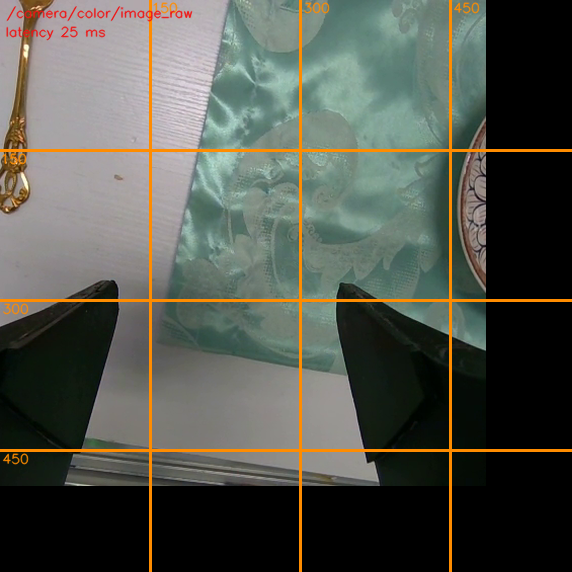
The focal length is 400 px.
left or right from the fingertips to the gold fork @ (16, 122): left
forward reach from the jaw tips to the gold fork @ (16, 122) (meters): 0.157
